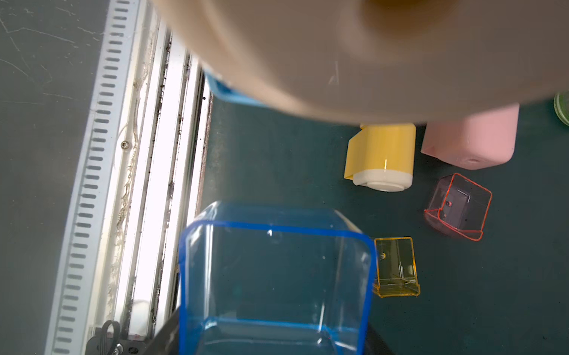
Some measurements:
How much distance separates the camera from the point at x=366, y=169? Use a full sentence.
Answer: The distance between the lens and the point at x=366, y=169 is 263mm.
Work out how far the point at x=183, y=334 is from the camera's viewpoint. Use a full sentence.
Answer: The distance between the camera and the point at x=183, y=334 comes out to 66mm.
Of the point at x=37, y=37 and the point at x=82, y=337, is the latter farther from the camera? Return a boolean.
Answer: false
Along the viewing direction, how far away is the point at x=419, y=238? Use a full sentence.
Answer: The range from the camera to the point at x=419, y=238 is 336mm.
